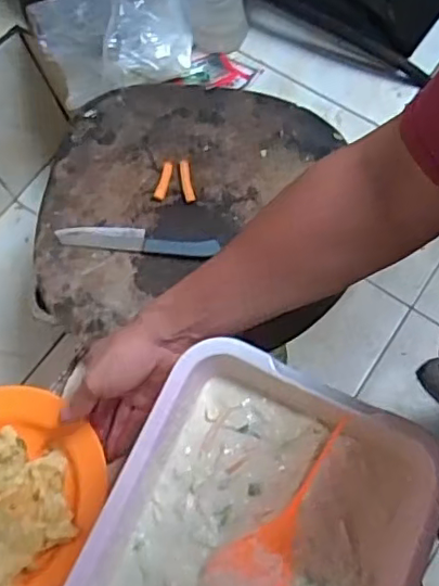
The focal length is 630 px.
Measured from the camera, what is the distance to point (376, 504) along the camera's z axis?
534mm

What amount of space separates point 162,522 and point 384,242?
0.968 ft

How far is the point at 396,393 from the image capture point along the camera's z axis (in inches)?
56.34

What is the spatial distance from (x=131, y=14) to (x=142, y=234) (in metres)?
0.29

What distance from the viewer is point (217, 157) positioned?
73.1 cm

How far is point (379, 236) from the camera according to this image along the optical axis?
0.45 m

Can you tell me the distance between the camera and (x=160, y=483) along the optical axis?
56.2cm

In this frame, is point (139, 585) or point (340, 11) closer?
point (139, 585)

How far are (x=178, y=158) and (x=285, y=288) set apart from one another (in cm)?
29.6

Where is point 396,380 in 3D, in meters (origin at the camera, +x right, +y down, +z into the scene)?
(0.401, 0.196, 1.429)

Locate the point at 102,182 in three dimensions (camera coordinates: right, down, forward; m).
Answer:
(-0.134, -0.128, 0.738)

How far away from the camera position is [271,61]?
0.82m

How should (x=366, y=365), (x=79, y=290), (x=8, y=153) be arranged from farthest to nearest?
(x=366, y=365)
(x=8, y=153)
(x=79, y=290)

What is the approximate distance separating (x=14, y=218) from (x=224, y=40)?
0.49m

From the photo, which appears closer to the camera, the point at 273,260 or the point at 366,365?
the point at 273,260

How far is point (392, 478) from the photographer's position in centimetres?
53.5

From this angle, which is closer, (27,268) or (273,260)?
(273,260)

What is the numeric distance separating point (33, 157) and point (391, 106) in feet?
1.98

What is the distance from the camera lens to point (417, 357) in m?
1.43

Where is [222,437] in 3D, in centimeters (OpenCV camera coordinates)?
(0.4, 12.1, 56.1)

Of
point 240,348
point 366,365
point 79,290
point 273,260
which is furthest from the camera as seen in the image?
point 366,365

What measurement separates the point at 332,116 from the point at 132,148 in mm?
260

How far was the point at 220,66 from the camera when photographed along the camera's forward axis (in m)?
0.81
